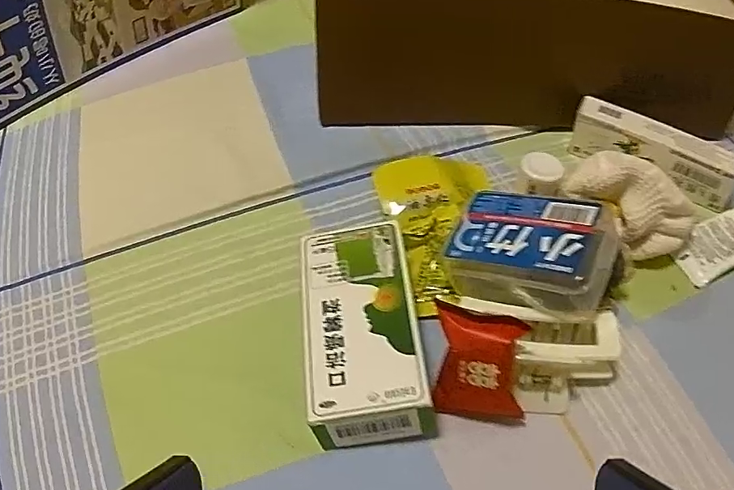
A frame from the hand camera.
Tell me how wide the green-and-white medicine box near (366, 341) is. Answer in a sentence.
The true width of the green-and-white medicine box near (366, 341) is 55 millimeters.
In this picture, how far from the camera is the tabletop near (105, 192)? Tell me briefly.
The tabletop is at a depth of 375 millimeters.
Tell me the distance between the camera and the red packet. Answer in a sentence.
Relative to the camera, the red packet sits at a depth of 270 millimeters.
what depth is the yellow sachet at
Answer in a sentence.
The yellow sachet lies at roughly 353 millimeters from the camera.
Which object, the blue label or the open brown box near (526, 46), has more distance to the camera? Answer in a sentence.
In terms of distance to the camera, between the blue label and the open brown box near (526, 46) the larger belongs to the open brown box.
